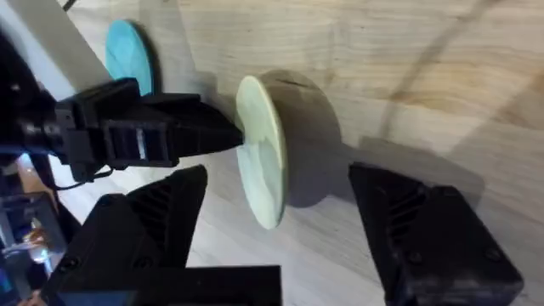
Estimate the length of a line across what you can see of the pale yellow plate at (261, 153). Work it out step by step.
True size ≈ 10.8 cm
Edge pixels: (253, 77), (269, 228)
Size in pixels = sqrt((269 - 253)^2 + (228 - 77)^2) = 152 px
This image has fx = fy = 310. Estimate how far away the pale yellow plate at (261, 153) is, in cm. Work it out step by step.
Depth = focal length * true size / size in pixels = 310 * 10.8 / 152 = 22.0 cm
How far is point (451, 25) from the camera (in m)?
0.156
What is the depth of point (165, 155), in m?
0.237
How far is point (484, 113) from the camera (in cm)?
15.7
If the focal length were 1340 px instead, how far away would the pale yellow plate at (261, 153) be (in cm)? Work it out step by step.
Depth = focal length * true size / size in pixels = 1340 * 10.8 / 152 = 95.2 cm
